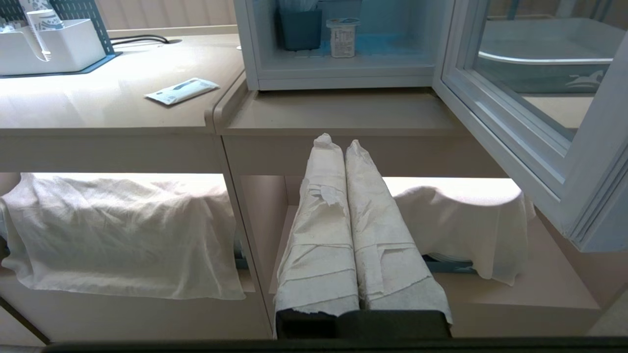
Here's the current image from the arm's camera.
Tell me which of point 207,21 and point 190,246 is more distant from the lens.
Point 207,21
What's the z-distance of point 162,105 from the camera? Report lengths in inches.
24.5 inches
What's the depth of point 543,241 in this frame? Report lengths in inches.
36.7 inches
